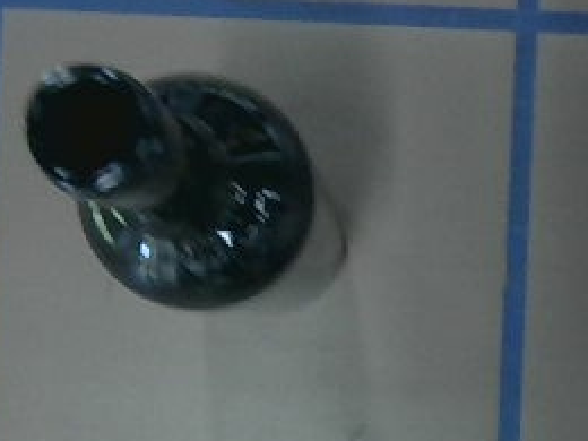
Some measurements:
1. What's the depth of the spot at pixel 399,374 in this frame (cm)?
That's 46.2 cm.
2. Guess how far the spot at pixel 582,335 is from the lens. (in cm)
Approximately 45.4 cm.
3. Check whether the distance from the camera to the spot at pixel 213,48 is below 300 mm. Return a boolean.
False
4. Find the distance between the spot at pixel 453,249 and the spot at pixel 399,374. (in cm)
roughly 6.1 cm
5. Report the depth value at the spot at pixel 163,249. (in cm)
Estimated at 29.9 cm.
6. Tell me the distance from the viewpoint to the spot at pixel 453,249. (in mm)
Looks like 465 mm.
